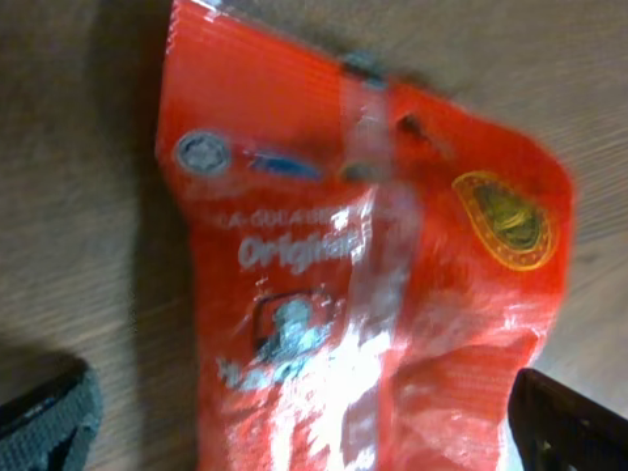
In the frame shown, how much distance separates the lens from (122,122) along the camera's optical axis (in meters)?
0.08

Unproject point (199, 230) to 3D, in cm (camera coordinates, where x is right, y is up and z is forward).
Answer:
(-2.4, 0.1, 8.7)

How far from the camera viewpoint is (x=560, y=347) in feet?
0.78

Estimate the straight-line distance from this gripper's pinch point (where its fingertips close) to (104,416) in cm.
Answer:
4.8

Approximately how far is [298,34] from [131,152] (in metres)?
0.04

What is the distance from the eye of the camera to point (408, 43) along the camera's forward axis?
0.11m

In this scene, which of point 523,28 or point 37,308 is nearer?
point 37,308

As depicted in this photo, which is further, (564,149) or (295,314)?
(564,149)

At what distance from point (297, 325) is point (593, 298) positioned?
0.720 ft

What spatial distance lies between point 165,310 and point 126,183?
0.03 metres

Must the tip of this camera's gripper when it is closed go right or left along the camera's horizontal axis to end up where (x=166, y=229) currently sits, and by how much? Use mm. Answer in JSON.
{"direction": "left", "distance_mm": 30}

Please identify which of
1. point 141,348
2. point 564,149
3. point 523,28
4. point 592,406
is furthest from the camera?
point 564,149

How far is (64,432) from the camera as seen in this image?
0.08 meters

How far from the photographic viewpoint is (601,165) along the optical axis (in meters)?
0.20

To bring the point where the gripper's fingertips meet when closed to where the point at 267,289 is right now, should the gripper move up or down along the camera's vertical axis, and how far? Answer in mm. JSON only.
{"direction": "up", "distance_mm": 23}

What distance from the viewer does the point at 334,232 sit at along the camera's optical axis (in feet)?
0.31

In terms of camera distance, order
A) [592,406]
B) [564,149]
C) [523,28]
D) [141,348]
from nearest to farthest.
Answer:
1. [592,406]
2. [141,348]
3. [523,28]
4. [564,149]

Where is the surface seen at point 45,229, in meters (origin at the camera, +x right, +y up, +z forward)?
(-0.052, 0.001, 0.080)

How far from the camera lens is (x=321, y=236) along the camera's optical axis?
9.3cm

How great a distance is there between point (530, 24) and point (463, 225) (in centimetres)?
7.8

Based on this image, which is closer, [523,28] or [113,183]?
[113,183]

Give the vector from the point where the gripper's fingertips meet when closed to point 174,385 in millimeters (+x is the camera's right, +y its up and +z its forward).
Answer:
(-33, -4, 13)

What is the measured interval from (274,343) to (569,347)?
0.22m

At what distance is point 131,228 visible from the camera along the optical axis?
89 millimetres

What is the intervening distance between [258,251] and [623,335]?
306 millimetres

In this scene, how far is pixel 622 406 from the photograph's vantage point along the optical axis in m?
0.35

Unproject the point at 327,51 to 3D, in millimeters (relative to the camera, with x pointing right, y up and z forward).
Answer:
(3, 44, 101)
